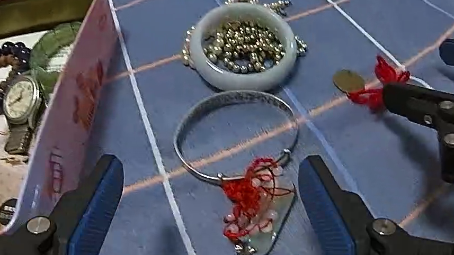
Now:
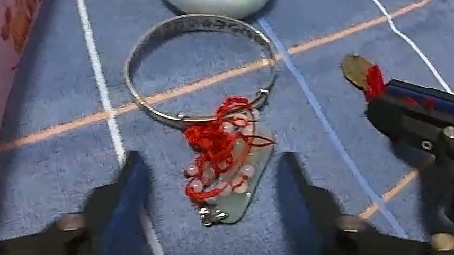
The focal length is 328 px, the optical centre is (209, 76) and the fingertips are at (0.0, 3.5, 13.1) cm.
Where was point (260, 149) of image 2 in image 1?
[282, 197]
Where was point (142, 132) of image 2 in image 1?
[190, 190]
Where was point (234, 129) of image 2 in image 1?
[261, 184]
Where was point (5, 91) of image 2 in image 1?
[78, 162]
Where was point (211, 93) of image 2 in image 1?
[245, 155]
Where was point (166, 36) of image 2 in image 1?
[206, 111]
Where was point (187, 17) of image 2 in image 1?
[223, 94]
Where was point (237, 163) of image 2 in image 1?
[263, 209]
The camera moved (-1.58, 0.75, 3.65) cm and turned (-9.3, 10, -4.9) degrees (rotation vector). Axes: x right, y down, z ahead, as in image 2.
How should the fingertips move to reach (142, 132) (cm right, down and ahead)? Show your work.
Match in image 1: (190, 190)
Lens distortion: small
With the camera's turn undone = (190, 190) rotated by (9.3, -10, 4.9) degrees = (126, 131)
Disparity in x = 126 - 142 = -16 px
Pixels from centre = 126 - 209 = -83 px
Depth = (focal length × move right - pixels from centre × move ahead) / disparity = (328 × (-1.58) - (-83) × 3.65) / (-16) = (-518.24 - (-302.95)) / (-16) = -215.29 / (-16) = 13.5 cm
Right of the camera = (x - centre x) × depth / focal length = (142 - 209) × 13.5 / 328 = -2.8 cm
Down from the camera = (y - centre y) × depth / focal length = (132 - 76) × 13.5 / 328 = 2.3 cm
From the fingertips = (right, down, depth) - fingertips = (-2.8, 2.3, 13.5) - (0.0, 3.5, 13.1) = (-2.8, -1.2, 0.4) cm
Between the fingers? maybe
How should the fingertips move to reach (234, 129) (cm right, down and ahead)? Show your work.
Match in image 1: (261, 184)
Lens distortion: small
With the camera's turn undone = (261, 184) rotated by (9.3, -10, 4.9) degrees = (196, 128)
Disparity in x = 196 - 234 = -38 px
Pixels from centre = 196 - 209 = -13 px
Depth = (focal length × move right - pixels from centre × move ahead) / disparity = (328 × (-1.58) - (-13) × 3.65) / (-38) = (-518.24 - (-47.45)) / (-38) = -470.79 / (-38) = 12.4 cm
Right of the camera = (x - centre x) × depth / focal length = (234 - 209) × 12.4 / 328 = 0.9 cm
Down from the camera = (y - centre y) × depth / focal length = (129 - 76) × 12.4 / 328 = 2.0 cm
From the fingertips = (right, down, depth) - fingertips = (0.9, 2.0, 12.4) - (0.0, 3.5, 13.1) = (0.9, -1.5, -0.7) cm
Between the fingers? maybe
